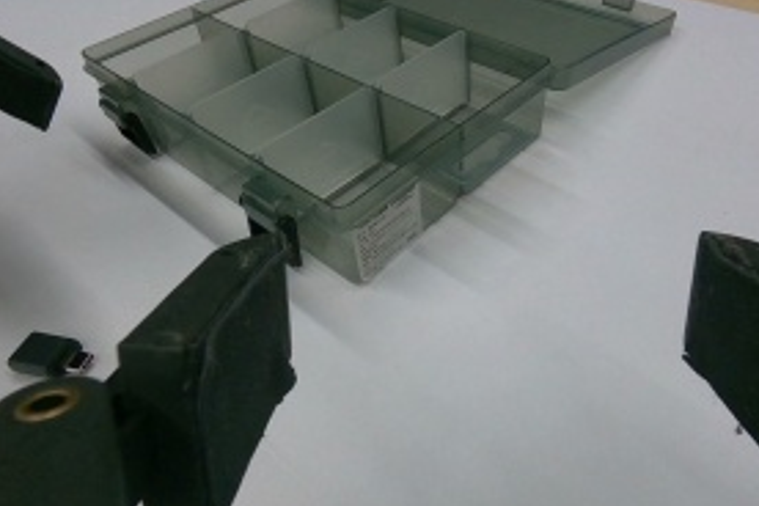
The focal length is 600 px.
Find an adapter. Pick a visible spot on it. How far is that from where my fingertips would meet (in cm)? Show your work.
Where the fingertips would meet: pixel (485, 278), depth ≈ 11.2 cm
Adapter: pixel (48, 353), depth ≈ 20.5 cm
Ahead = object depth - fingertip depth = 20.5 - 11.2 = 9.3 cm
Right of the fingertips ≈ -14.4 cm
Down from the fingertips ≈ 3.3 cm
Distance = sqrt(ahead^2 + right^2 + down^2) = sqrt(9.3^2 + (-14.4)^2 + 3.3^2) = 17.5 cm
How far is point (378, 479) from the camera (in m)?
0.177
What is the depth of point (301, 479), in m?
0.178
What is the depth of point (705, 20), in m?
0.372
